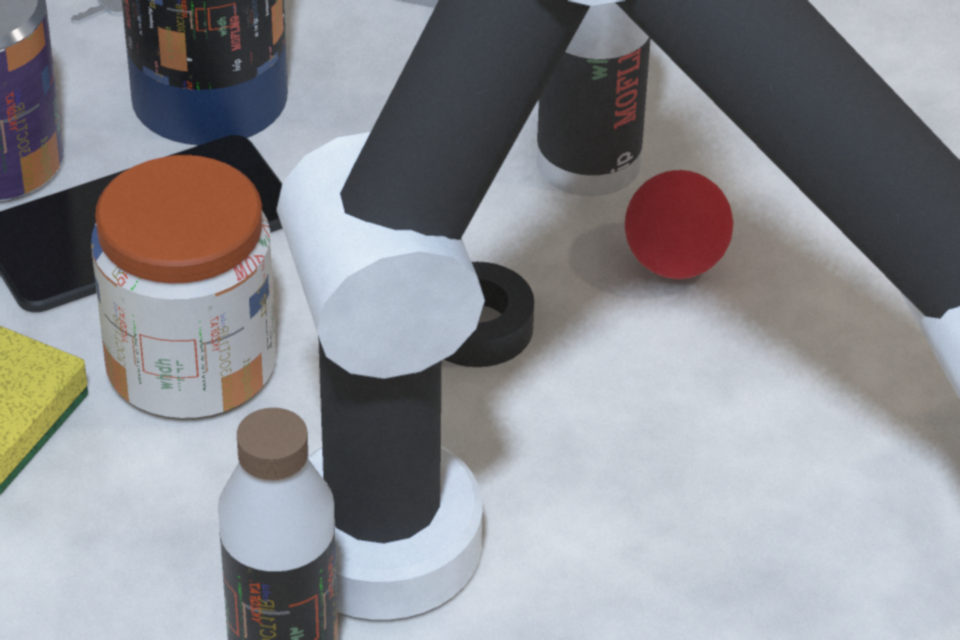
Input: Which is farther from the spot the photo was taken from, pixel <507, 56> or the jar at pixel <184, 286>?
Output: The jar at pixel <184, 286>.
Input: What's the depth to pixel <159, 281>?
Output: 1.30 m.
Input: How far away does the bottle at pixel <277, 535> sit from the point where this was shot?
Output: 1.17 m.
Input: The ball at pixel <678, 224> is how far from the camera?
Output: 1.40 m.
